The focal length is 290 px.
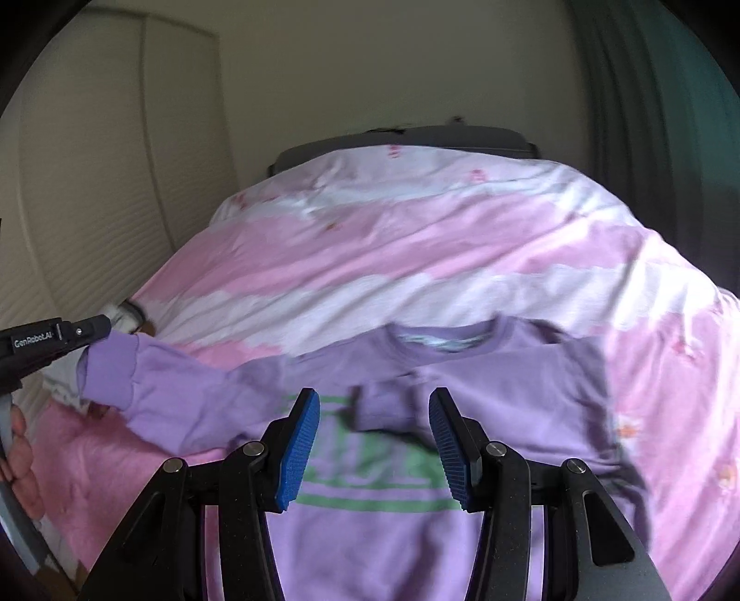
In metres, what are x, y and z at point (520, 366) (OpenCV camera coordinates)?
(0.159, 0.052, 0.278)

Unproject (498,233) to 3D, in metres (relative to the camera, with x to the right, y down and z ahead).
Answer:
(0.237, -0.160, 0.485)

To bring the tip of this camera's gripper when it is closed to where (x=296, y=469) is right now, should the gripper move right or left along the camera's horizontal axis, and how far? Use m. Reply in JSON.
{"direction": "left", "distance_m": 0.025}

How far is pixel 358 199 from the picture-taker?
658 millimetres

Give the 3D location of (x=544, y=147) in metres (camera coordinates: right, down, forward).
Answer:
(1.326, -1.322, 1.620)

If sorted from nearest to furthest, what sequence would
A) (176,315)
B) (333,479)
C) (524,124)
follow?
(333,479) < (176,315) < (524,124)

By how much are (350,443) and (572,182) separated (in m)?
0.866

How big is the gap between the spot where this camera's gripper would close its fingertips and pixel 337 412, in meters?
0.161

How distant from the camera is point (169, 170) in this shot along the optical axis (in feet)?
4.023

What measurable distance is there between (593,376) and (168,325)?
2.254 ft

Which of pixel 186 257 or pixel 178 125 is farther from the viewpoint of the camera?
pixel 178 125

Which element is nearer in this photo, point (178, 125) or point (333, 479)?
point (333, 479)

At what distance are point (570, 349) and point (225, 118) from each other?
2.598m

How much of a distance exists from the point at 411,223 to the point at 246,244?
0.380 m

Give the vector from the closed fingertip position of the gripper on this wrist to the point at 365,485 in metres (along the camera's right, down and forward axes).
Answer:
(-0.008, 0.101, 0.076)

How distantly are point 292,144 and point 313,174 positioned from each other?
1466 mm

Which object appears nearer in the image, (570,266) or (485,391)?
(485,391)

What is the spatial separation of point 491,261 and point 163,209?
1743 millimetres

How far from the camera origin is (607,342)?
27.3 centimetres

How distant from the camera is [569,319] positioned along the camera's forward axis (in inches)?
12.32

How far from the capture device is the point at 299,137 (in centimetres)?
179.9

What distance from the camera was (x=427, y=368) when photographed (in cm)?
29.3

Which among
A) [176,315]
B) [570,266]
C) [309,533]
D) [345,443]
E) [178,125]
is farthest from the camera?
[178,125]

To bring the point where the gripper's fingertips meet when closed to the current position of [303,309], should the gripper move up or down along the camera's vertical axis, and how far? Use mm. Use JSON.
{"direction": "up", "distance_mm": 48}

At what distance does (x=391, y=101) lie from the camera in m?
1.619

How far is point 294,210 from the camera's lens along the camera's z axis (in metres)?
0.668

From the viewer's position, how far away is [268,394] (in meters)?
0.298
